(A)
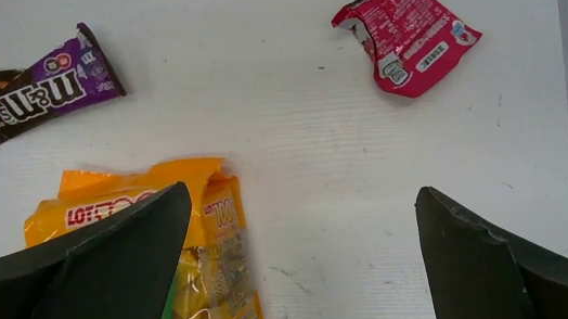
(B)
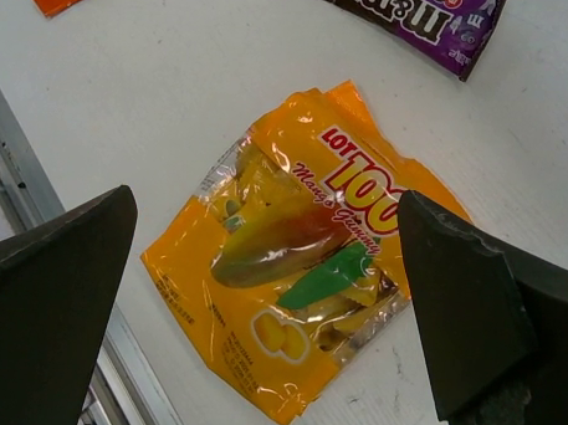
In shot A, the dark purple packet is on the left.
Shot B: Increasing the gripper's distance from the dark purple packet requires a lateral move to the left.
